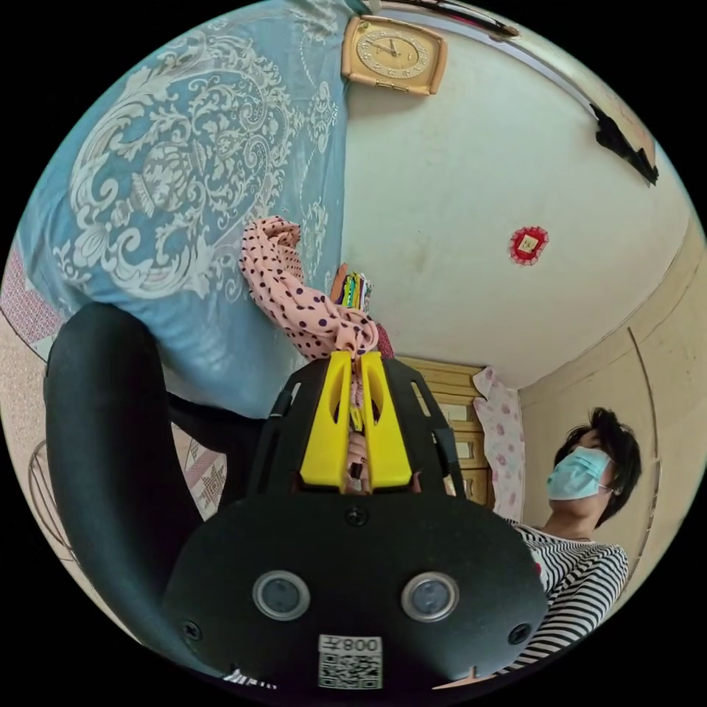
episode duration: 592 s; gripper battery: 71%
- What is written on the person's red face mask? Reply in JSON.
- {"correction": "The face mask is light blue-green, not red, and no writing is visible on it."}
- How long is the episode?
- 592 s
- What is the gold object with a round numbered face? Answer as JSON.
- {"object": "clock"}
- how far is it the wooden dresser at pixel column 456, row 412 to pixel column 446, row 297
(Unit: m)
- Close to 1.29 metres.
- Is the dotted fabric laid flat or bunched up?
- Bunched up
